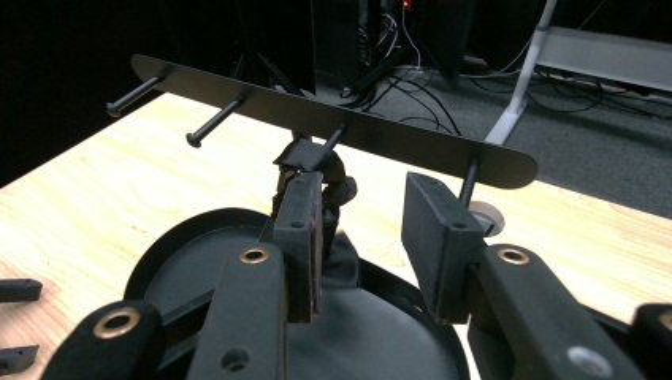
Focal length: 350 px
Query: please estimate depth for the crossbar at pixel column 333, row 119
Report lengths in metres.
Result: 0.176 metres
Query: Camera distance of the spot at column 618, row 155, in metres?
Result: 1.324 metres
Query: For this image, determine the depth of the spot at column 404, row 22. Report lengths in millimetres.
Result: 1721 millimetres
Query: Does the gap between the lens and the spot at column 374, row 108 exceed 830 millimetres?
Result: yes
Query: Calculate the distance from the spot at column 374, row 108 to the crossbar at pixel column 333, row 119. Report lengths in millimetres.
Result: 1529 millimetres
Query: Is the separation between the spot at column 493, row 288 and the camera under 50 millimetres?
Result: no
